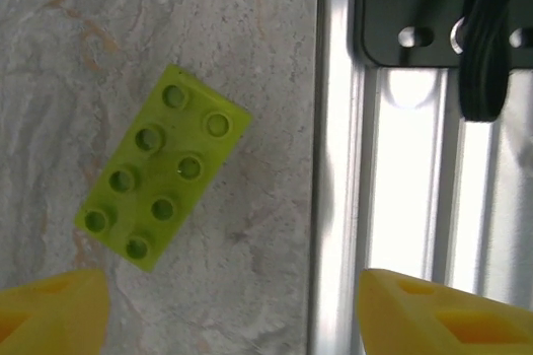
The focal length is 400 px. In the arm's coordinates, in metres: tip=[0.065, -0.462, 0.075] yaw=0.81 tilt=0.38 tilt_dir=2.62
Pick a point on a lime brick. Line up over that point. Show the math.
Lime brick: pixel (163, 163)
Going straight down, the gripper lands at: (245, 223)
Gap right in the picture ≈ -0.026 m
Gap up in the picture ≈ 0.025 m
Picture right, in the arm's axes = (cos(yaw), sin(yaw)) = (cos(0.81), sin(0.81)) = (0.689, 0.724)
Picture up, in the arm's axes = (-sin(yaw), cos(yaw)) = (-0.724, 0.689)
Move = gap right × picture right + gap up × picture up = -0.026 × (0.689, 0.724) + 0.025 × (-0.724, 0.689) = (-0.036, -0.002) m
Goal = tip + move = (0.065, -0.462) + (-0.036, -0.002) = (0.029, -0.464) m
Length of the move = √((-0.036)² + (-0.002)²) = 0.036 m
Already lined up (within 0.02 m)? 0.036 ≥ 0.02, so no
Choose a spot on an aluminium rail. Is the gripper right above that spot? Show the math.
Aluminium rail: pixel (337, 151)
Going straight down, the gripper lands at: (245, 223)
Gap right in the picture ≈ 0.033 m
Gap up in the picture ≈ 0.027 m
Picture right, in the arm's axes = (cos(yaw), sin(yaw)) = (cos(0.81), sin(0.81)) = (0.689, 0.724)
Picture up, in the arm's axes = (-sin(yaw), cos(yaw)) = (-0.724, 0.689)
Move = gap right × picture right + gap up × picture up = 0.033 × (0.689, 0.724) + 0.027 × (-0.724, 0.689) = (0.003, 0.042) m
Goal = tip + move = (0.065, -0.462) + (0.003, 0.042) = (0.068, -0.420) m
Length of the move = √(0.003² + 0.042²) = 0.042 m
Lined up (within 0.02 m)? 0.042 ≥ 0.02, so no
